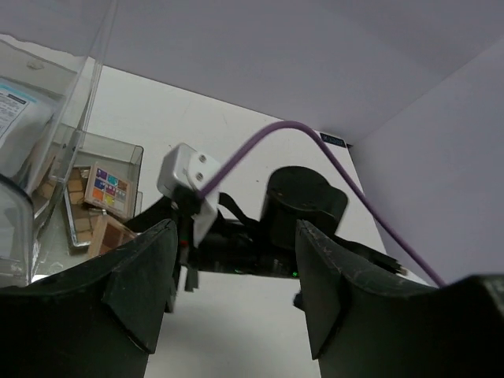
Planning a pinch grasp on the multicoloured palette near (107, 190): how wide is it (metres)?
Approx. 0.070 metres.
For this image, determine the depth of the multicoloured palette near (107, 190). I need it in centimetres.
Approx. 46.7 centimetres.
